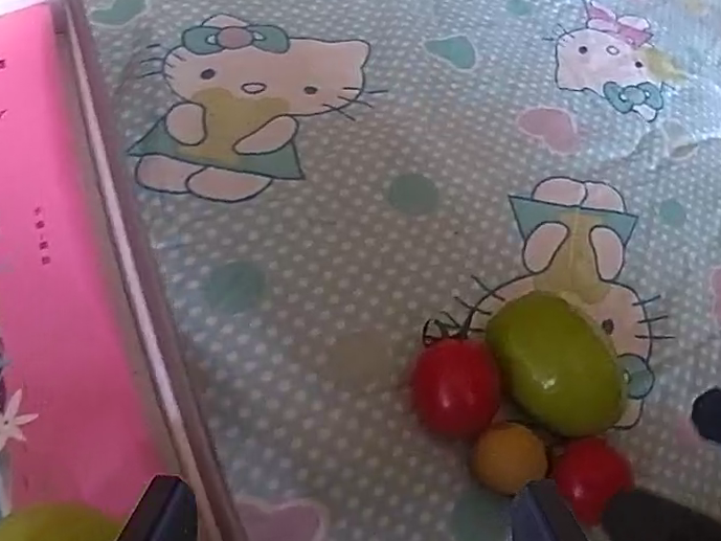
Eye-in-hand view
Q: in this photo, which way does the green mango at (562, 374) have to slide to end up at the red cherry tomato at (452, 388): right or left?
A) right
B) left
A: B
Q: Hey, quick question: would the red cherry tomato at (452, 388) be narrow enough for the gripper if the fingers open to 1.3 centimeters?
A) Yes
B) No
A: B
